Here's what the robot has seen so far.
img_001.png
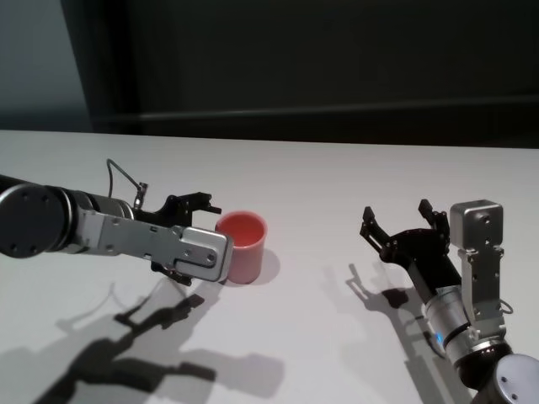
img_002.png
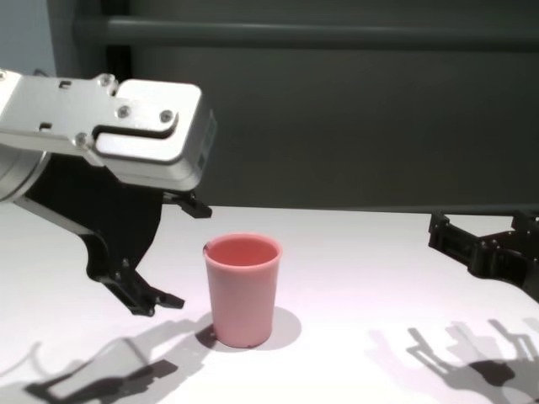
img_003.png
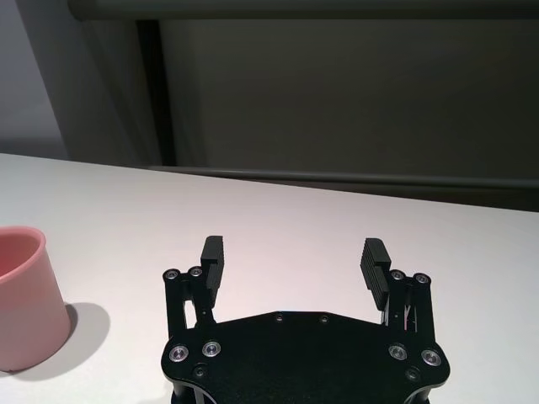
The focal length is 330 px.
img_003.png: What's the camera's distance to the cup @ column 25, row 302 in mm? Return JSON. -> {"estimate_mm": 204}
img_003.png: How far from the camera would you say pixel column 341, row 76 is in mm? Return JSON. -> {"estimate_mm": 810}
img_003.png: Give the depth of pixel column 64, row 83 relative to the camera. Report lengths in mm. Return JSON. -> {"estimate_mm": 597}
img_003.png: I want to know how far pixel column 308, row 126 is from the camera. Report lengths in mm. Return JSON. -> {"estimate_mm": 888}
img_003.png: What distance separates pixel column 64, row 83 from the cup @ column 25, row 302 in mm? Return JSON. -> {"estimate_mm": 533}
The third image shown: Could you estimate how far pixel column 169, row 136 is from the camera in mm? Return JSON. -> {"estimate_mm": 1016}
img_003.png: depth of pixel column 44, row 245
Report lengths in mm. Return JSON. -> {"estimate_mm": 213}
